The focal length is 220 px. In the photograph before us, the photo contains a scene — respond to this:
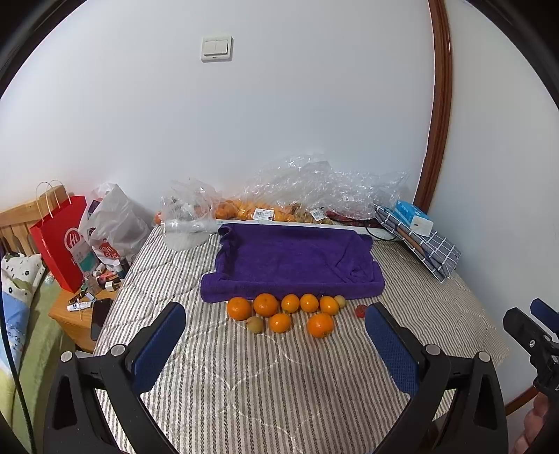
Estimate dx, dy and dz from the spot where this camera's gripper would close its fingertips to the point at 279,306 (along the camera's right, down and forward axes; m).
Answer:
(0.006, 0.082, 0.246)

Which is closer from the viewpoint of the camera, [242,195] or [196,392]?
[196,392]

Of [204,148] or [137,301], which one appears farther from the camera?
[204,148]

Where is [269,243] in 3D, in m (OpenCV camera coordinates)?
(-0.017, 0.003, 0.530)

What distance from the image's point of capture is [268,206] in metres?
0.626

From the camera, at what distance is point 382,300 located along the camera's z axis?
403 millimetres

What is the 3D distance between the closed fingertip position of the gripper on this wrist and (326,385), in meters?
0.225

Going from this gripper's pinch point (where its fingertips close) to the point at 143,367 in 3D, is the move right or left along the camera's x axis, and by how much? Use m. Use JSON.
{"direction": "left", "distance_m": 0.051}

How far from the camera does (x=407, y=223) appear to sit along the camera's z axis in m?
0.590

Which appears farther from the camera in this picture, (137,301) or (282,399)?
(137,301)

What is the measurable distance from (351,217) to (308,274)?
0.838 feet

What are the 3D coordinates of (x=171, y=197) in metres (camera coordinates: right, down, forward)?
(-0.271, -0.115, 0.501)

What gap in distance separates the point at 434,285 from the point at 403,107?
60.6cm

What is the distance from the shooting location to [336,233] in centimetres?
55.2

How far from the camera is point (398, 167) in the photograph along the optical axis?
680 mm

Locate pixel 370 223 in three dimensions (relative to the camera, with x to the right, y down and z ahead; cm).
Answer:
(29.3, -5.7, 61.9)

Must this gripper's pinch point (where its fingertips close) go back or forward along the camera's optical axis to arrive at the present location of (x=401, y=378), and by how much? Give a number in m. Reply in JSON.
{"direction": "back", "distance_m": 0.067}

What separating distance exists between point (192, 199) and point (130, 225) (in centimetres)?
27.6

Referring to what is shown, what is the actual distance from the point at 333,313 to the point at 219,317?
0.657 feet

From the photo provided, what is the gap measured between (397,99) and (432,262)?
1.829 feet

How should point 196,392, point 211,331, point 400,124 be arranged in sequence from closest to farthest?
1. point 196,392
2. point 211,331
3. point 400,124

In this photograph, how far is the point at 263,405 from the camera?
0.740 feet

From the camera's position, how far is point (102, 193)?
0.572 m

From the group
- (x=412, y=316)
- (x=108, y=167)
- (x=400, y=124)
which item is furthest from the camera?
(x=400, y=124)

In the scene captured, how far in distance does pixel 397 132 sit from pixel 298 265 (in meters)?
0.604

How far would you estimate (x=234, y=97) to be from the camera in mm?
511

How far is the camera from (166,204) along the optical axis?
48.8cm
